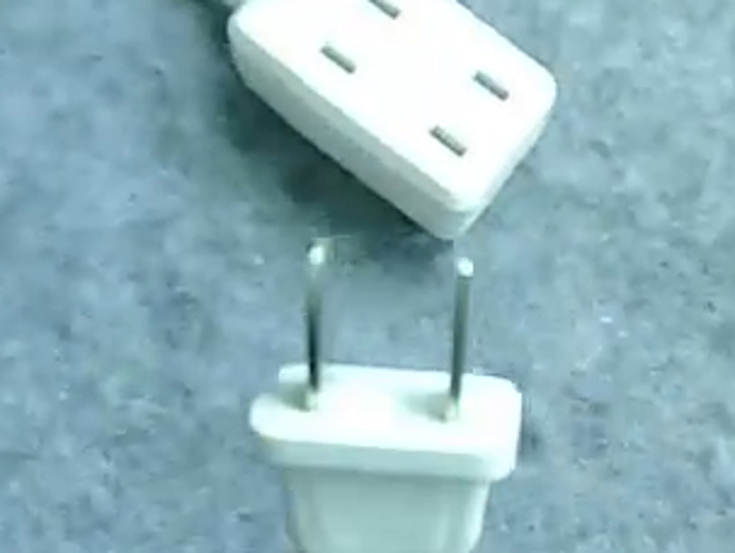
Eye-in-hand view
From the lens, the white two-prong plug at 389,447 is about 4.3 inches away.
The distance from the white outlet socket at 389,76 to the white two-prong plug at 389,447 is 3.3 inches.
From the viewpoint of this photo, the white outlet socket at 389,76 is 7.0 inches away.
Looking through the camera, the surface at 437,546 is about 4.6 inches away.
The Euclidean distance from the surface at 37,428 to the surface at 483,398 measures 3.7 inches.
